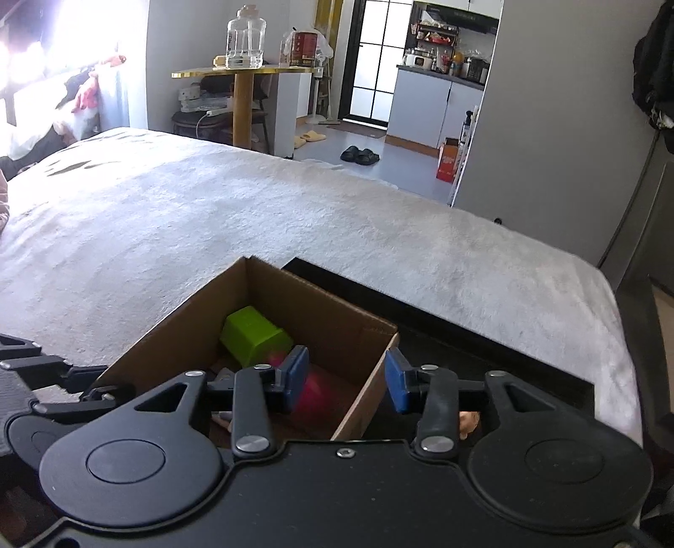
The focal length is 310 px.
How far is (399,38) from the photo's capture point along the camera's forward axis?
227.1 cm

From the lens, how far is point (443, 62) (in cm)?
205.4

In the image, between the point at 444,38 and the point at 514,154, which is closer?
the point at 514,154

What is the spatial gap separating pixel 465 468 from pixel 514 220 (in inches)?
61.46

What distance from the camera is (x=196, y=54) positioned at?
1248 millimetres

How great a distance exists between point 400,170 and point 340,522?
7.050ft

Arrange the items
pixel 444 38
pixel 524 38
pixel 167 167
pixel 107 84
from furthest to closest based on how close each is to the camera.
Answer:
1. pixel 444 38
2. pixel 107 84
3. pixel 524 38
4. pixel 167 167

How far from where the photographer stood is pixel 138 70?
1.064m

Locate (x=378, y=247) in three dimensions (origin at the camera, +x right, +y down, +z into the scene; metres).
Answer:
(0.050, -0.045, 0.481)

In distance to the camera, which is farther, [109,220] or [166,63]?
[166,63]

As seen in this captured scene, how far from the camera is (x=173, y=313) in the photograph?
0.201 meters

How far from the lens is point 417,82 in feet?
6.889

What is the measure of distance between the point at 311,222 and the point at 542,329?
39.4 centimetres

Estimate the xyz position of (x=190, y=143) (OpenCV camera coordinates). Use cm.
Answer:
(-45.8, -39.2, 79.0)

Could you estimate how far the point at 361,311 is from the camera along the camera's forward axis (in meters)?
0.222

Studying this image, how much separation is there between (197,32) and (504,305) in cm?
186.0

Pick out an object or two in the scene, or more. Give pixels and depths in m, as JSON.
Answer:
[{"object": "gold side table", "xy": [244, 84], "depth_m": 0.896}, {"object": "black tray", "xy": [461, 332], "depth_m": 0.309}, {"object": "green cube", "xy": [253, 335], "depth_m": 0.239}, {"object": "box", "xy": [202, 312], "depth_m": 0.229}]

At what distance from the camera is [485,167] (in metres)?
1.288
